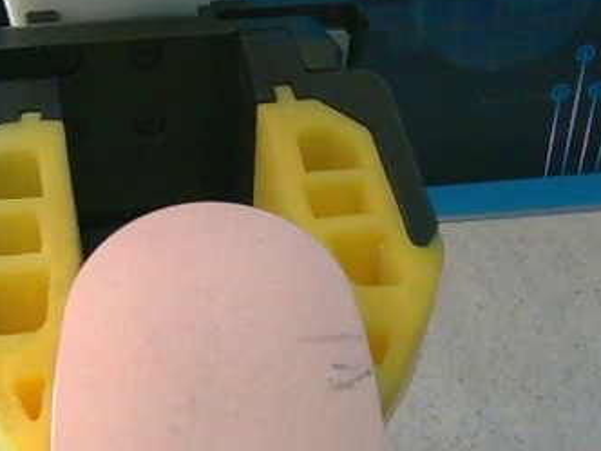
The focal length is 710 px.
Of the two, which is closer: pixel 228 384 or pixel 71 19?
pixel 228 384

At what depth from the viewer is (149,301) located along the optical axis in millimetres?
90

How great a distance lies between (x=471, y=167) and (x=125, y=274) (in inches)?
29.23

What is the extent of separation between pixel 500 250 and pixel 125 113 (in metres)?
0.581

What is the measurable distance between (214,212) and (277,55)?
0.051 metres

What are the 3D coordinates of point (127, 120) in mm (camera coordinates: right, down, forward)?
(-37, -22, 149)

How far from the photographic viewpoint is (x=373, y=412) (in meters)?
0.086

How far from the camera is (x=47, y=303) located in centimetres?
10.5

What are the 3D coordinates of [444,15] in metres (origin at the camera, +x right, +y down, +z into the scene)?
(0.136, -0.201, 0.711)

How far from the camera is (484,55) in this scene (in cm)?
73.7

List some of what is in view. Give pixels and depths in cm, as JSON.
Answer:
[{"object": "case", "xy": [221, 444], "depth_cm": 8.1}]

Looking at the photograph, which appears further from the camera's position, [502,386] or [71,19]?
[502,386]

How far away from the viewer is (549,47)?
2.428ft

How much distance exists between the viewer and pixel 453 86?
0.750 metres

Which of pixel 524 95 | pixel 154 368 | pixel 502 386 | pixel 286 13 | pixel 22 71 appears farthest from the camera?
pixel 524 95

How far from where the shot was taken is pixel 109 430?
0.263 feet

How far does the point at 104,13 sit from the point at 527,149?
0.707 m

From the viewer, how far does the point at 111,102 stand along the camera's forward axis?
0.146 meters
